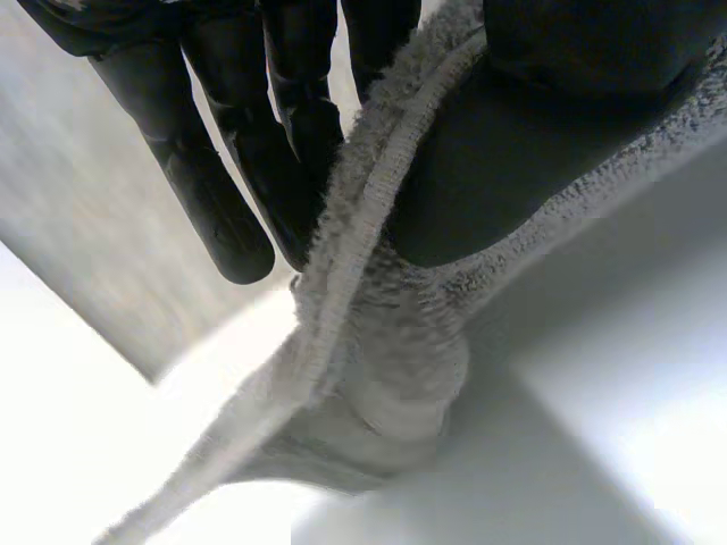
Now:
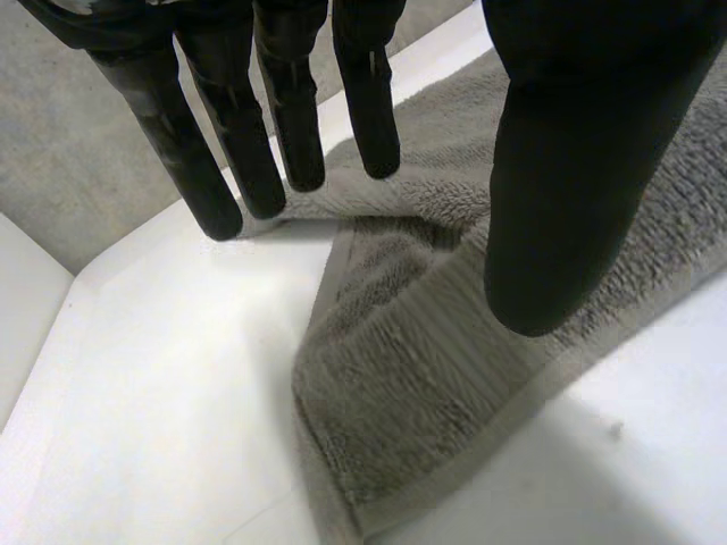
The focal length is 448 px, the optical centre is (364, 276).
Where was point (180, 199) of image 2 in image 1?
[253, 308]
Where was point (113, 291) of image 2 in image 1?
[177, 427]
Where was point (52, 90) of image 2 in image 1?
[140, 214]
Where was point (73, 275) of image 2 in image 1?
[151, 383]
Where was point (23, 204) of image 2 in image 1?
[111, 318]
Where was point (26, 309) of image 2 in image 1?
[100, 436]
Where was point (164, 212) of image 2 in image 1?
[237, 323]
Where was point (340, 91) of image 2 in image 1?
hidden
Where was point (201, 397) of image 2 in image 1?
out of view
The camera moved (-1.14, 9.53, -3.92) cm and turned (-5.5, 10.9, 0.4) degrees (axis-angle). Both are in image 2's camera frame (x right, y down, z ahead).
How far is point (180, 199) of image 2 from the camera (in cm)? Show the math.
Same point in image 1: (253, 308)
Lens distortion: small
With the camera's turn undone = (253, 308) rotated by (5.5, -10.9, -0.4) degrees = (157, 267)
Parallax in y = 267 - 199 = 68 px
Pixels from centre = 267 - 276 = -9 px
Depth = (focal length * move down - pixels from centre * move ahead) / parallax = (448 * 9.53 - (-9) * (-3.92)) / 68 = (4269.44 - 35.28) / 68 = 4234.16 / 68 = 62.3 cm
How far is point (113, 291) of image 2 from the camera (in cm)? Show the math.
Same point in image 1: (177, 427)
Lens distortion: small
With the camera's turn undone = (177, 427) rotated by (5.5, -10.9, -0.4) degrees = (75, 395)
Parallax in y = 395 - 291 = 104 px
Pixels from centre = 395 - 276 = 119 px
Depth = (focal length * move down - pixels from centre * move ahead) / parallax = (448 * 9.53 - 119 * (-3.92)) / 104 = (4269.44 - (-466.48)) / 104 = 4735.92 / 104 = 45.5 cm
